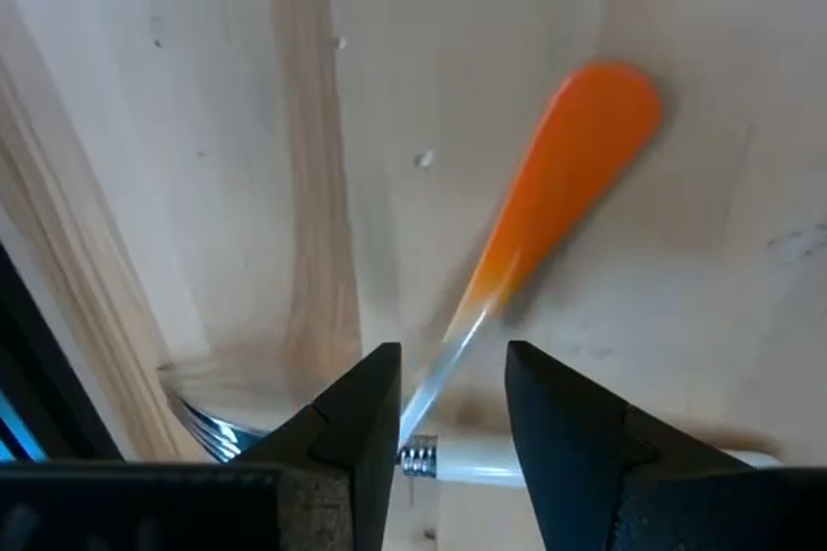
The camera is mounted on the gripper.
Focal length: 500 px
Fingertips to the red-handled fork at pixel column 558, row 176: how far? No need to be exact. Don't use digits.
Answer:
Forty-six millimetres.
Fingertips to the white handle at pixel column 483, row 461: how far? No need to be exact. Don't use digits.
Answer:
Thirty-one millimetres.
